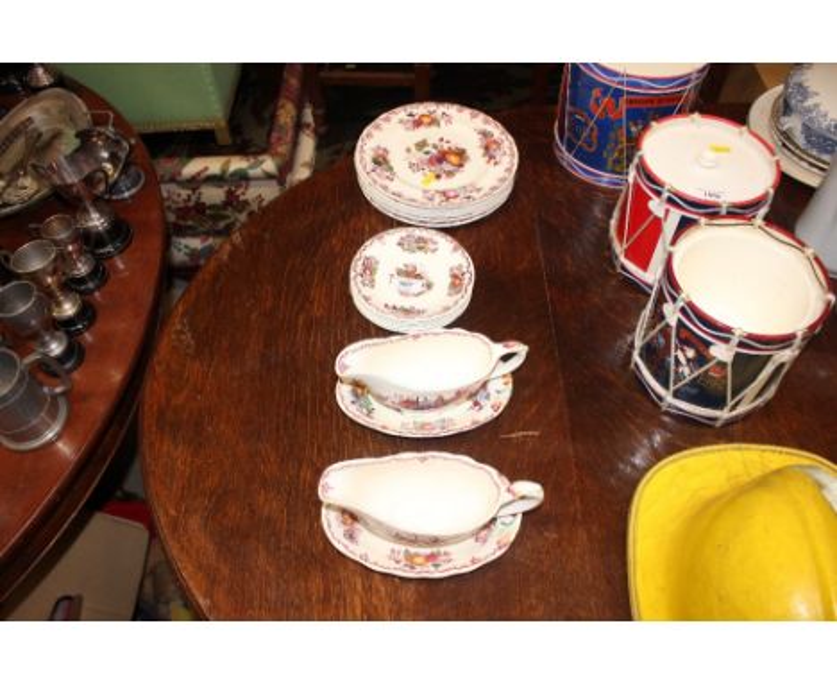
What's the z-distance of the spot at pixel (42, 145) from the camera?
about 118.8cm
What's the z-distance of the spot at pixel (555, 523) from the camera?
about 88.7cm
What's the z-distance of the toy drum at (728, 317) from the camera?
about 92.0cm
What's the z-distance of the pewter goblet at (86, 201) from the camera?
about 113.2cm
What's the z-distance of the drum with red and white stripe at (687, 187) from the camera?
about 95.7cm
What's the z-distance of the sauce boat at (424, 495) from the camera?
about 87.6cm
